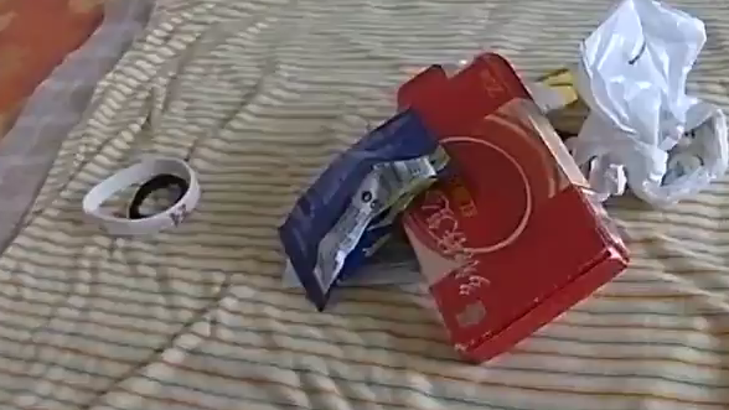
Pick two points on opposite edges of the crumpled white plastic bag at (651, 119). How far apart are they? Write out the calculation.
True size: about 9.9 cm
Edges: (647, 203), (659, 1)
Size in the image = sqrt((659 - 647)^2 + (203 - 1)^2) = 202 px
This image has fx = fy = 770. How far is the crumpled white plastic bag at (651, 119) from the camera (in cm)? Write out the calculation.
Depth = focal length * true size / size in the image = 770 * 9.9 / 202 = 37.7 cm
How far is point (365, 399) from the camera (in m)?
0.313
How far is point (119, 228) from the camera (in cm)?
41.6
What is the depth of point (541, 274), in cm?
30.1
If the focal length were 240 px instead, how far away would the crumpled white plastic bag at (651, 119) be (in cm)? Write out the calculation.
Depth = focal length * true size / size in the image = 240 * 9.9 / 202 = 11.8 cm
